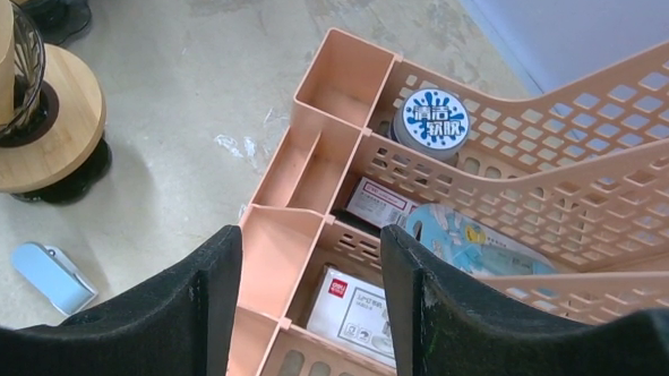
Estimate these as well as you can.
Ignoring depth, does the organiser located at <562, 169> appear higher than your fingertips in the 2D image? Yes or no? yes
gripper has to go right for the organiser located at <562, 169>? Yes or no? yes
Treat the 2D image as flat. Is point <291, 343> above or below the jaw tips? below
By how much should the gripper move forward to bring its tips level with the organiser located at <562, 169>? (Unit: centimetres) 11.4
